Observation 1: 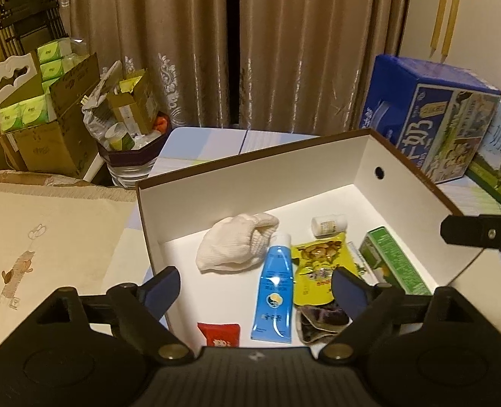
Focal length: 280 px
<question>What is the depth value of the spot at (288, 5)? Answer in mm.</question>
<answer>1068 millimetres</answer>
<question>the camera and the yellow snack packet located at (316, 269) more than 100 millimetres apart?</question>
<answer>Yep</answer>
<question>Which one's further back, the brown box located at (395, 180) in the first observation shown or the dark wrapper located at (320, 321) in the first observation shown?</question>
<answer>The brown box</answer>
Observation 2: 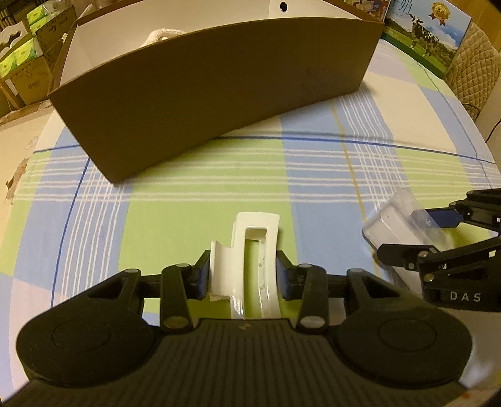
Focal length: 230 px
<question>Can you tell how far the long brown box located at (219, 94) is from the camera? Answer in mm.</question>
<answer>182 millimetres</answer>
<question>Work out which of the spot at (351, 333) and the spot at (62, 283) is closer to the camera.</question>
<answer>The spot at (351, 333)</answer>
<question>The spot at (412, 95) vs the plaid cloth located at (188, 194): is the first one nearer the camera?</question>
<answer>Nope</answer>
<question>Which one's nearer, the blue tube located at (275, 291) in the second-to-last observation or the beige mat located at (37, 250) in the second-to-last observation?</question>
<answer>The blue tube</answer>
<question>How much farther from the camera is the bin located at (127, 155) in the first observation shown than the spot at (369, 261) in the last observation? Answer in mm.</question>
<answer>742 millimetres</answer>
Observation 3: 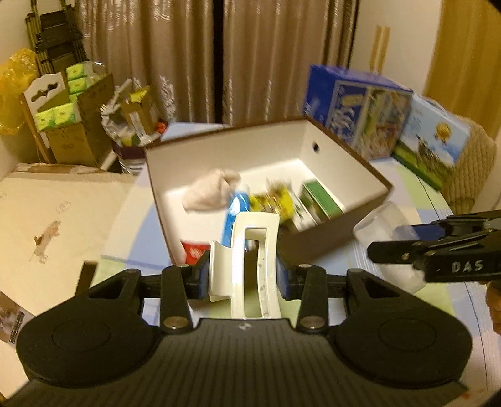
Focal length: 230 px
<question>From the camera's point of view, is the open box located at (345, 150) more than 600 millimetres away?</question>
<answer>Nope</answer>
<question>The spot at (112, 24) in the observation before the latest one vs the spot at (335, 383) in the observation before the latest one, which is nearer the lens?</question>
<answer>The spot at (335, 383) in the observation before the latest one</answer>
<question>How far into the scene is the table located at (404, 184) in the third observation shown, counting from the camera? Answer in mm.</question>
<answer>512 millimetres</answer>
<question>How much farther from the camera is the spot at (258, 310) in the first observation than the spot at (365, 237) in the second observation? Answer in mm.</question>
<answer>123 millimetres</answer>
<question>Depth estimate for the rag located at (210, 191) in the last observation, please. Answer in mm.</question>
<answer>388 millimetres</answer>
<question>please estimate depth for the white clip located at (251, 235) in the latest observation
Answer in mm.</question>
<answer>159 millimetres</answer>
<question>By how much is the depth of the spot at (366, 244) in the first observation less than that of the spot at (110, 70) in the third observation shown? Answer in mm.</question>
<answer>948 millimetres</answer>
